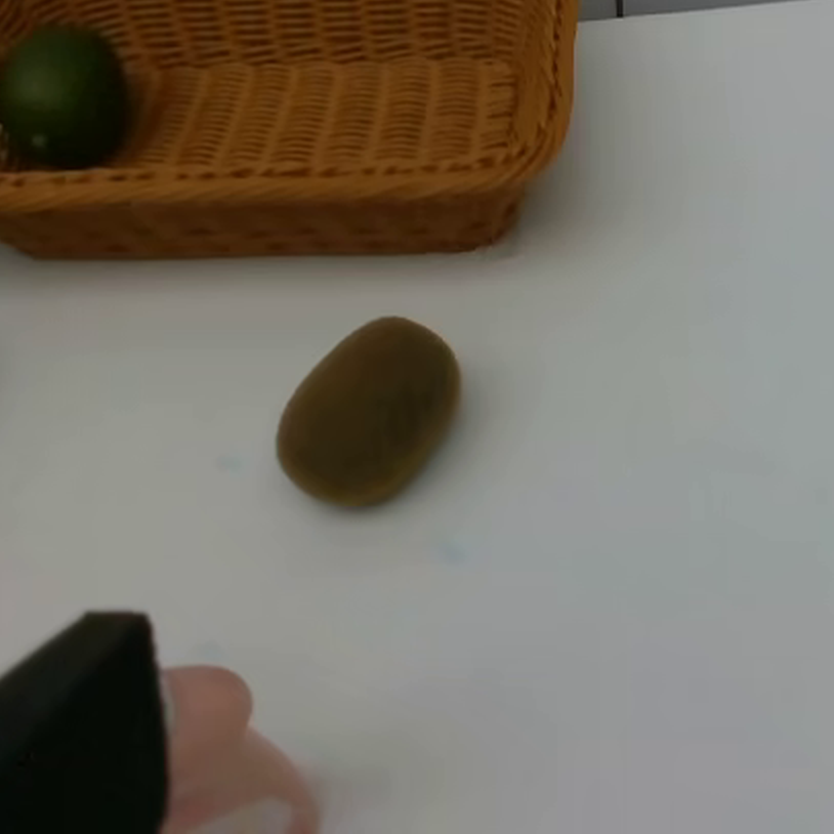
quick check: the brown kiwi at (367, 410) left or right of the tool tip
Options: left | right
left
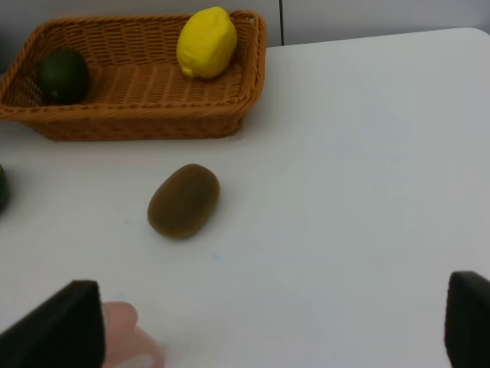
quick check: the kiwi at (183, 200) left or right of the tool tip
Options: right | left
left
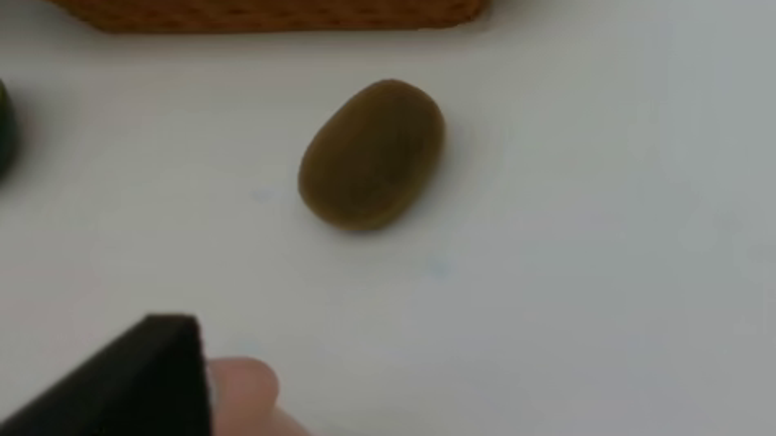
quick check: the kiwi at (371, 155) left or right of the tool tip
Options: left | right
left
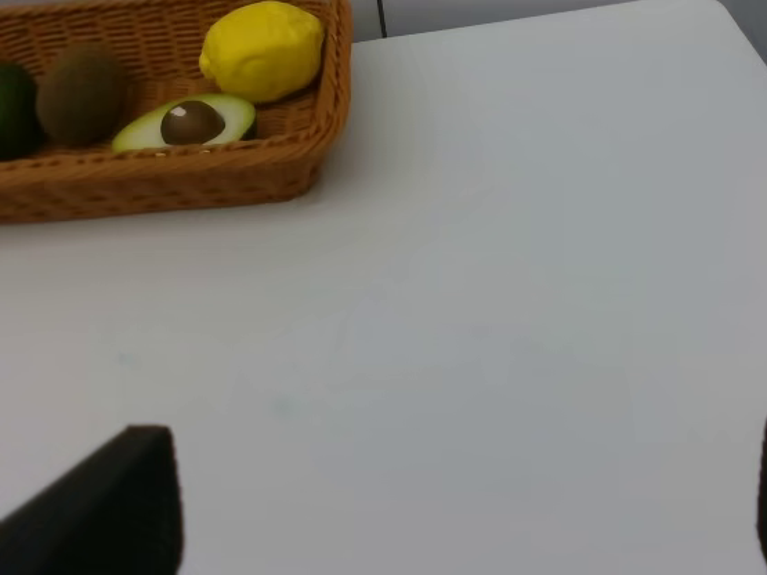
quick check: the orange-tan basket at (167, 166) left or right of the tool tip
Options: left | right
left
